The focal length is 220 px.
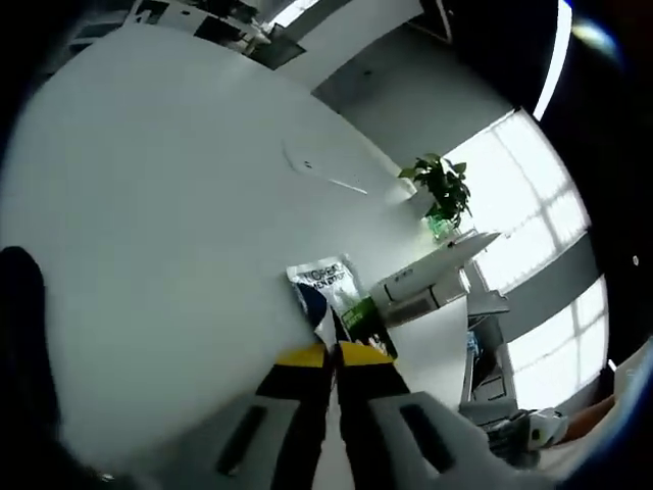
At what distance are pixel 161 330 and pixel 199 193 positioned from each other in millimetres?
121

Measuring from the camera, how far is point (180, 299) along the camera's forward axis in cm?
11.3

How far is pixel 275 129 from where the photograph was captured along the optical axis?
34.1 cm

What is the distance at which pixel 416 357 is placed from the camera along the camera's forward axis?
0.976 feet

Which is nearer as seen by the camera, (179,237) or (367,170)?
(179,237)

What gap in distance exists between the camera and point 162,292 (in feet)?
0.35

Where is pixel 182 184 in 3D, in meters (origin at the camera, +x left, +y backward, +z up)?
(0.130, -0.152, 0.054)

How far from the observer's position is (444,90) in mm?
1962

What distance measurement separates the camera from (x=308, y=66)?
1973mm

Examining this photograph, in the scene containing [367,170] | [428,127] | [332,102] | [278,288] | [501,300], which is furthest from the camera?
[332,102]

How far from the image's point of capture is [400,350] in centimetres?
27.2

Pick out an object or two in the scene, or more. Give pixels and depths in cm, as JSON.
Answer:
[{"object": "potted plant", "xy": [441, 189], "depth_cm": 93.6}, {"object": "tubes", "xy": [419, 287], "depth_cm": 22.5}, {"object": "sachet", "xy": [342, 296], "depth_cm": 23.3}]

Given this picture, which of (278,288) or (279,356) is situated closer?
(279,356)

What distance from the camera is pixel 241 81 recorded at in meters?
0.35

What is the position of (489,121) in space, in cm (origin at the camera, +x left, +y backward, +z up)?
(-193.3, -174.5, 149.2)

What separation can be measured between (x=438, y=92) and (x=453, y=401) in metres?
3.10

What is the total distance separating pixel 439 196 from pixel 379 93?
2.42 metres

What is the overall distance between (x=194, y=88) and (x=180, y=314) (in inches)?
13.07
